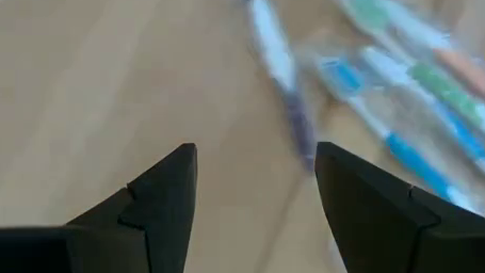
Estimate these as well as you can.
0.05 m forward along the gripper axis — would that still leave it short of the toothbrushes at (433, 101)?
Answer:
Yes
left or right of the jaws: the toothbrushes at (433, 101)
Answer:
Right
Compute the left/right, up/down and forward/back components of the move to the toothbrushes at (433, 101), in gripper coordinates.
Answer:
Right by 0.123 m, then down by 0.023 m, then forward by 0.106 m
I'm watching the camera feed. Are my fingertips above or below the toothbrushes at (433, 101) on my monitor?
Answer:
Below
